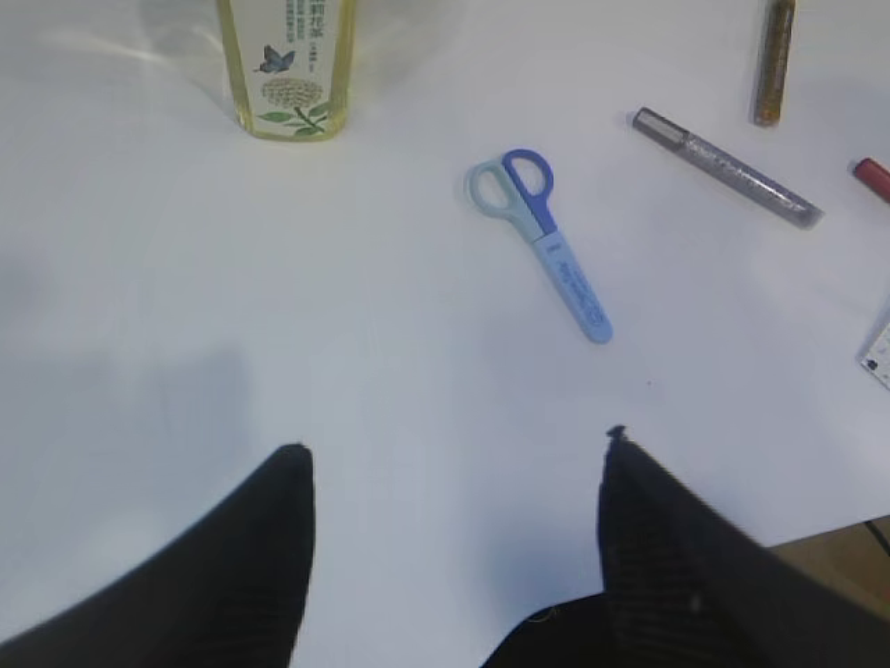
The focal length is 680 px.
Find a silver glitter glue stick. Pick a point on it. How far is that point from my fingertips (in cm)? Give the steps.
Where the fingertips would meet: pixel (458, 491), depth: about 12.0 cm
Silver glitter glue stick: pixel (677, 139), depth: about 41.9 cm
Ahead = object depth - fingertip depth = 41.9 - 12.0 = 29.9 cm
Right of the fingertips: about 13.9 cm
Down from the fingertips: about -13.6 cm
Distance = sqrt(ahead^2 + right^2 + down^2) = sqrt(29.9^2 + 13.9^2 + (-13.6)^2) = 35.7 cm
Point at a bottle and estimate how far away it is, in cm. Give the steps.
Position in the image: (288, 48)
Edge pixels: (228, 70), (349, 70)
Size in the image = 349 - 228 = 121 px
Physical size: about 5.6 cm
Depth = focal length * physical size / size in the image = 680 * 5.6 / 121 = 31.5 cm
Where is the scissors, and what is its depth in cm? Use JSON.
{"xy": [526, 209], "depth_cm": 38.9}
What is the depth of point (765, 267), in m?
0.42
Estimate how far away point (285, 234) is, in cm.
36.4
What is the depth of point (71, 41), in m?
0.37
